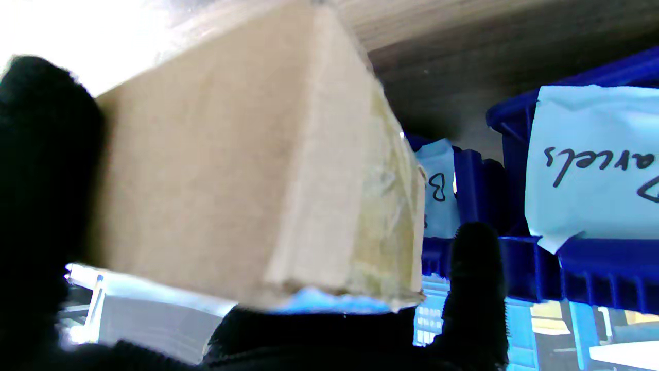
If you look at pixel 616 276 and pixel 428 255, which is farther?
pixel 428 255

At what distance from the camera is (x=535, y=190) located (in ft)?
0.571

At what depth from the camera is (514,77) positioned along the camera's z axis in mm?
186

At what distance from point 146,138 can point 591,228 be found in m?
0.215

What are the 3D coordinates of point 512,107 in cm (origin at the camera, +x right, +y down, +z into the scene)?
(13.5, -5.6, 19.2)

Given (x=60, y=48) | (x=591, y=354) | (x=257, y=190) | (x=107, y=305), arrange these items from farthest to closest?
(x=107, y=305), (x=591, y=354), (x=60, y=48), (x=257, y=190)

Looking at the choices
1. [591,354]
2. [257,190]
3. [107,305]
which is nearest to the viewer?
[257,190]

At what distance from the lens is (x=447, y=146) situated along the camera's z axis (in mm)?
276

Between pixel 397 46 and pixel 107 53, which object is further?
pixel 107 53

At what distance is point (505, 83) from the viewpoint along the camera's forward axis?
19.3 centimetres

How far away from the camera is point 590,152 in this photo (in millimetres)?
161

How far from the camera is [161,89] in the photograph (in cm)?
6.4

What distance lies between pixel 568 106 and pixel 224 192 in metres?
0.214

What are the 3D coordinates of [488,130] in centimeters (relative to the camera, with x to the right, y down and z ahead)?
(15.9, -5.5, 25.9)

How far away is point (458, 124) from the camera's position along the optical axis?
10.07 inches

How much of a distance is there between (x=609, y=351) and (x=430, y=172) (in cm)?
29.4

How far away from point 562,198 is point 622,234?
0.104 feet

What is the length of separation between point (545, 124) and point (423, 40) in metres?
0.094

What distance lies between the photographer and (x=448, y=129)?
267mm

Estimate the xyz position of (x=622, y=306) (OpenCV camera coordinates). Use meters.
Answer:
(0.155, 0.059, 0.139)

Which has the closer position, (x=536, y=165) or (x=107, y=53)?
(x=536, y=165)

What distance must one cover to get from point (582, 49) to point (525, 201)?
0.091m

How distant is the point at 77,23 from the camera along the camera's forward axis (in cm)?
17.7
